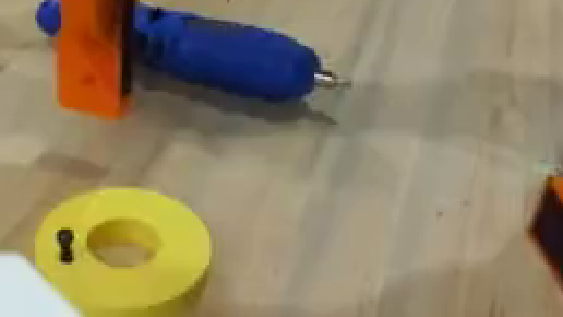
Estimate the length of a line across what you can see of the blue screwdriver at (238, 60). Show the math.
True span ~ 4.3 cm
Endpoints: (232, 91), (245, 27)
Span in pixels = sqrt((245 - 232)**2 + (91 - 27)**2) = 65 px
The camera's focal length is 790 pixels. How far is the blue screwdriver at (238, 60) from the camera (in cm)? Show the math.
Depth = focal length * true span / span in pixels = 790 * 4.3 / 65 = 52.3 cm
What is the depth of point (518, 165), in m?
0.501
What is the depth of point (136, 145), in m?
0.496
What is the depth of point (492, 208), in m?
0.464
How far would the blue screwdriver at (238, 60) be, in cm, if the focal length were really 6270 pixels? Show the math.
Depth = focal length * true span / span in pixels = 6270 * 4.3 / 65 = 414.8 cm
